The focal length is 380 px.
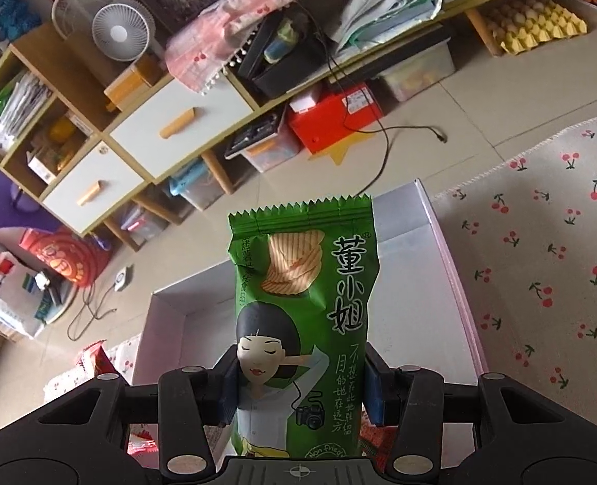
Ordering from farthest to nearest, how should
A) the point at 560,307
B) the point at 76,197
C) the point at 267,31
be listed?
the point at 76,197 → the point at 267,31 → the point at 560,307

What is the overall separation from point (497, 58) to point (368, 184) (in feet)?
1.744

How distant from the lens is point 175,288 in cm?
32.4

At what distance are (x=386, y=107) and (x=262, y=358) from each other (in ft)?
3.193

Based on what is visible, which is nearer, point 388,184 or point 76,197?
point 388,184

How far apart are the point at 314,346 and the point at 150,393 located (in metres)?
0.049

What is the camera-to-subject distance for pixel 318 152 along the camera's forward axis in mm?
1026

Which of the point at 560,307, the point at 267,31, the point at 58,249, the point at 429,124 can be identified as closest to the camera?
the point at 560,307

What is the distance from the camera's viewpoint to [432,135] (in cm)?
82.7

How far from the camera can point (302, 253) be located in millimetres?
119

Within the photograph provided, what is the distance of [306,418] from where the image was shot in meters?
0.108

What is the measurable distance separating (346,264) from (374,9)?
886 mm

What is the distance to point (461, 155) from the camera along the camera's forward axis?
2.439ft

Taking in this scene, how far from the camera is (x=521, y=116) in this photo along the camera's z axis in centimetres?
71.1

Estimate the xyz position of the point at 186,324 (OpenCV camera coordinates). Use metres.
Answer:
(-0.105, 0.076, 0.345)

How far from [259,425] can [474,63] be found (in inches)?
42.61

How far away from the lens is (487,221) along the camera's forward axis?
0.813ft

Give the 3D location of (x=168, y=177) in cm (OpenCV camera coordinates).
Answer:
(-41.2, -20.9, 117.1)

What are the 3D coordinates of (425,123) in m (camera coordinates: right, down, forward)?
(0.305, -0.291, 0.866)

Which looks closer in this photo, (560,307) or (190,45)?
(560,307)

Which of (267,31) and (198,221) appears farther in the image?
(198,221)

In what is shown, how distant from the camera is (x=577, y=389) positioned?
153 mm

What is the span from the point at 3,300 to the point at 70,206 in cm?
72.7
